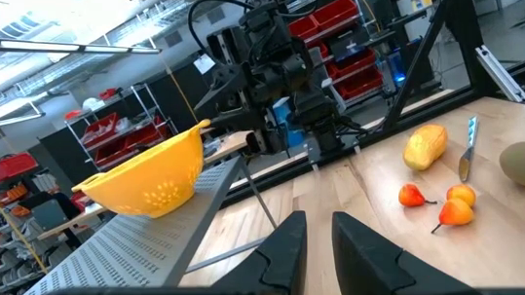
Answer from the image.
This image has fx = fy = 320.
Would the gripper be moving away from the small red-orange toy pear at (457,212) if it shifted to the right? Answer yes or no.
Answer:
No.
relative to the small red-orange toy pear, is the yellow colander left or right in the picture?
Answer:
Left.
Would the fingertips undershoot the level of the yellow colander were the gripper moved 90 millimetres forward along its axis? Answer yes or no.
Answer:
Yes.
